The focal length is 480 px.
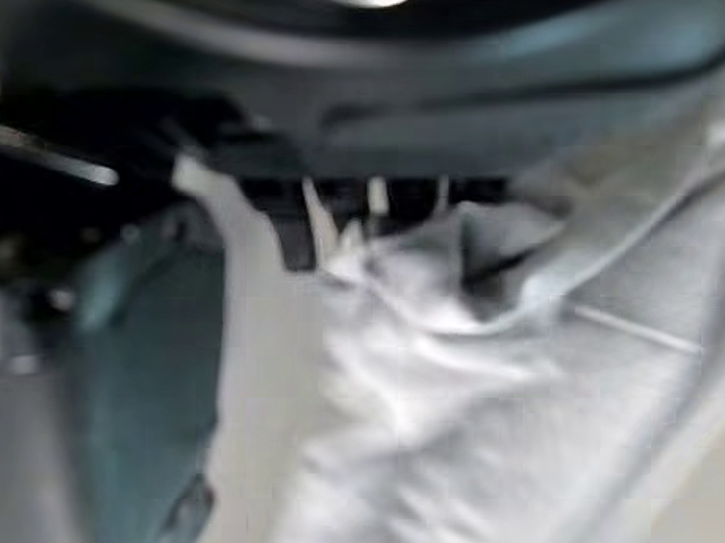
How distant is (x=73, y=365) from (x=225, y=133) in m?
0.033

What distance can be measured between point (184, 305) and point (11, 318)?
0.021 metres

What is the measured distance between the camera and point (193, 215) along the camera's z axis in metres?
0.068

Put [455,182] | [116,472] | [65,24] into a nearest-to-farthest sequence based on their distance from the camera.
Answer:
1. [65,24]
2. [116,472]
3. [455,182]

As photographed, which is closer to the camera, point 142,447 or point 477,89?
point 477,89

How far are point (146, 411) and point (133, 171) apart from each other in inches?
1.33

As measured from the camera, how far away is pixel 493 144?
0.061 metres

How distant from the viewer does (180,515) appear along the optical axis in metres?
0.089

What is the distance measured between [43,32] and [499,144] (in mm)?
50

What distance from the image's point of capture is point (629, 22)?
0.149 feet

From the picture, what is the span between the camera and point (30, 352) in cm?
5.5

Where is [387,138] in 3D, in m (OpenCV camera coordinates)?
(0.003, -0.017, 0.060)

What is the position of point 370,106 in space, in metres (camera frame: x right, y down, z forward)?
(0.001, -0.018, 0.054)

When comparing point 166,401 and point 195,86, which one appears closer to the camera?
point 195,86

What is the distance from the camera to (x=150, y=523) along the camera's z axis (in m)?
0.080

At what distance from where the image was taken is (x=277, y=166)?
6.7 centimetres

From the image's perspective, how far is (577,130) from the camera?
5.8cm

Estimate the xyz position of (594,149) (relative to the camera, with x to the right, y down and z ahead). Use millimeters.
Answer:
(65, -34, 131)

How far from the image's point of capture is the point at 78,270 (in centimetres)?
5.4

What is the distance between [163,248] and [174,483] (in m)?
0.044

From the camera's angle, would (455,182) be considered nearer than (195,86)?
No

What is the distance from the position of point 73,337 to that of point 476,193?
0.093m

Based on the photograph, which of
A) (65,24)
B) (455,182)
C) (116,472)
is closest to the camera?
(65,24)
